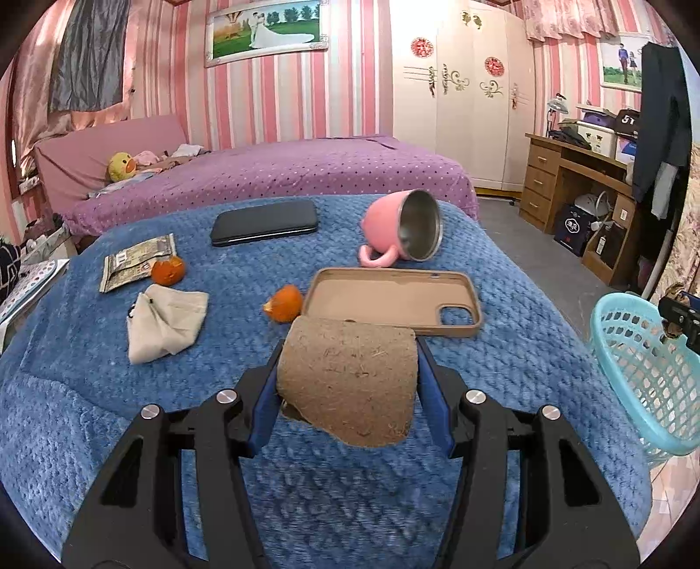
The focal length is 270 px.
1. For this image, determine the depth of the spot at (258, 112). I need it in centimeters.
236 centimeters
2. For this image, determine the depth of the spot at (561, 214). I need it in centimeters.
151 centimeters
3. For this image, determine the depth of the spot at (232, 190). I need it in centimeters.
91 centimeters
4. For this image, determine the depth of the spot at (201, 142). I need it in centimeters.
243 centimeters
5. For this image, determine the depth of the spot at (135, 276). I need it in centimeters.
26 centimeters
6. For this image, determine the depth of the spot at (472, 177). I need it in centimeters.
231 centimeters
